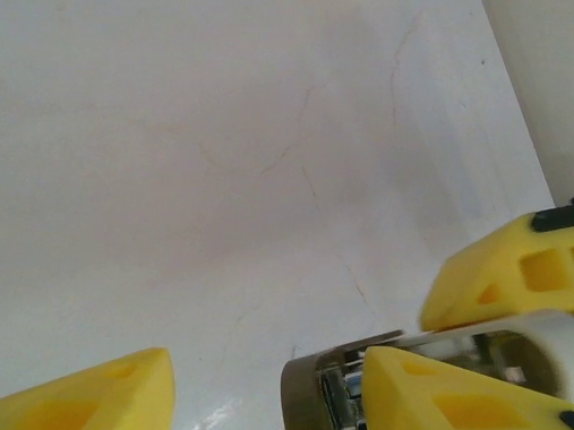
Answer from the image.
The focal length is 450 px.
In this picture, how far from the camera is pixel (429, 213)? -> Around 39.5 centimetres.
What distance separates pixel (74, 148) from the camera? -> Roughly 19.8 centimetres from the viewpoint.
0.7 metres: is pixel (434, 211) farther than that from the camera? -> No.
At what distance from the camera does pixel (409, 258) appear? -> I'd say 36.0 centimetres.
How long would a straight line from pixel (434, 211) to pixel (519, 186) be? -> Estimated: 20.8 centimetres.
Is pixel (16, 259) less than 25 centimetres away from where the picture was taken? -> Yes.
